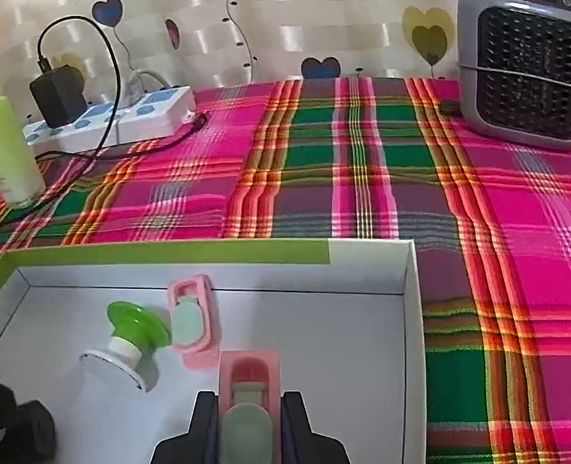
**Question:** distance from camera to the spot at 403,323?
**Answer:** 180 mm

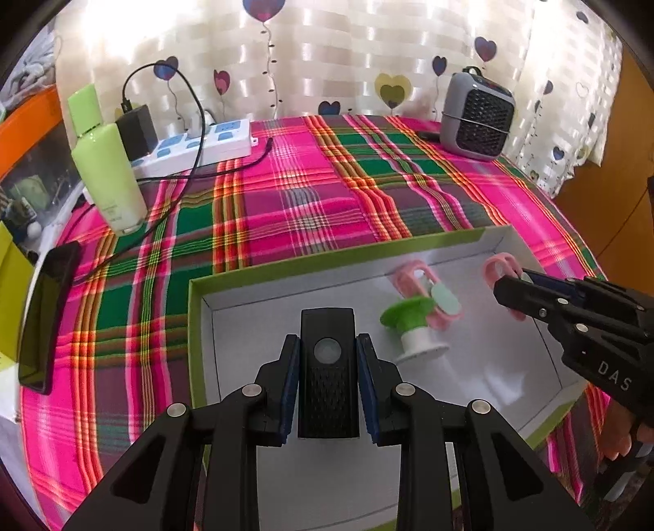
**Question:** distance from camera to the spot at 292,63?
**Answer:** 284 mm

